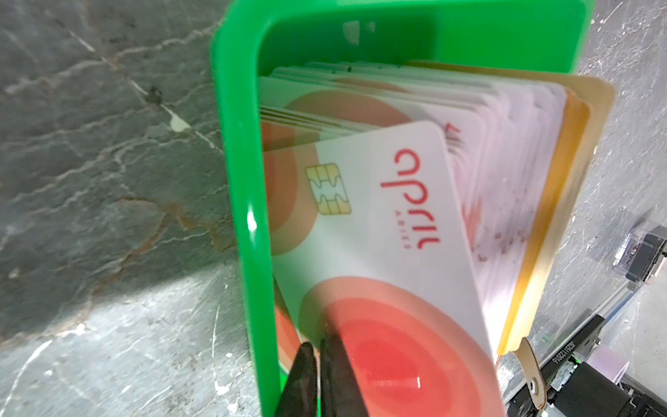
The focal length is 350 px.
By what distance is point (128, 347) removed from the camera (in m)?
0.100

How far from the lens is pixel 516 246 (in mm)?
95

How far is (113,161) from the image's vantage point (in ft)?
0.248

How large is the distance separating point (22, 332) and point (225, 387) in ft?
0.224

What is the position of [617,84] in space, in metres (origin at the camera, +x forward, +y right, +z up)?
(0.220, 0.180, 0.075)

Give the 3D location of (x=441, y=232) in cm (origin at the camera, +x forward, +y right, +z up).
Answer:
(6.9, 2.1, -0.4)

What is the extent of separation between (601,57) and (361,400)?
217 mm

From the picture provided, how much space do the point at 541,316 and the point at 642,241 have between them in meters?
0.176

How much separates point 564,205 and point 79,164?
0.121 m

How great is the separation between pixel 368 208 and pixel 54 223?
0.226 ft

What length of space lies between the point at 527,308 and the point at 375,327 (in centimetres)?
6.2

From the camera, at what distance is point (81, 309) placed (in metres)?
0.087

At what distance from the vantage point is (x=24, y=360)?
3.36 inches

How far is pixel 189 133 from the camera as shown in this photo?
0.082 meters

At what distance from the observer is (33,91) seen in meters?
0.062

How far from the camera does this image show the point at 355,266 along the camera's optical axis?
0.263ft

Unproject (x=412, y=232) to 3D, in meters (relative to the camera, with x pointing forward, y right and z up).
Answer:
(0.071, 0.016, -0.004)

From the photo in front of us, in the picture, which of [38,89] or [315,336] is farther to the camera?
[315,336]

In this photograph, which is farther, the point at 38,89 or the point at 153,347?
the point at 153,347

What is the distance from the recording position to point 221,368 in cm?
12.6
